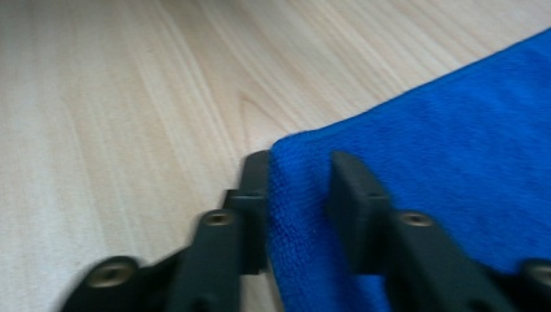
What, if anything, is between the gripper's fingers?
The corner of a blue cloth is between the gripper's fingers.

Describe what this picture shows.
A black two-fingered gripper is positioned around the corner of a blue cloth on a light wood-grain surface.

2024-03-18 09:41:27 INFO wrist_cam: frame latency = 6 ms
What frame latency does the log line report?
6 ms

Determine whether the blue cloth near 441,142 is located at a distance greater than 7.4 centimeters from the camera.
yes

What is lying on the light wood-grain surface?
A blue cloth is lying on the light wood-grain surface.

